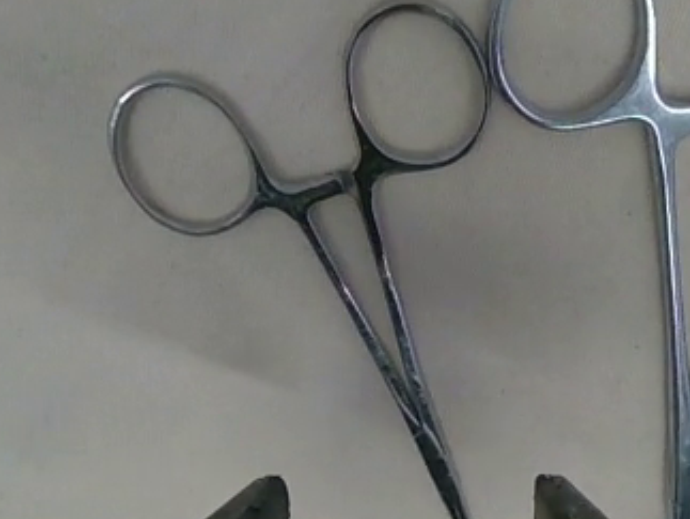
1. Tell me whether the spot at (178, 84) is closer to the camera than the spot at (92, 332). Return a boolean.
True
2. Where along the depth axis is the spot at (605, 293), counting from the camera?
161 millimeters
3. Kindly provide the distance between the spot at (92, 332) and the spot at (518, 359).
85 millimeters
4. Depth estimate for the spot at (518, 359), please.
169 millimeters
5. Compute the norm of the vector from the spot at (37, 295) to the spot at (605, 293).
110 millimeters
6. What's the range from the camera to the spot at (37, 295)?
167 millimeters
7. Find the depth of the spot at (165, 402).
177 millimeters
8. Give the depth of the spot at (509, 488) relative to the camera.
185 millimeters
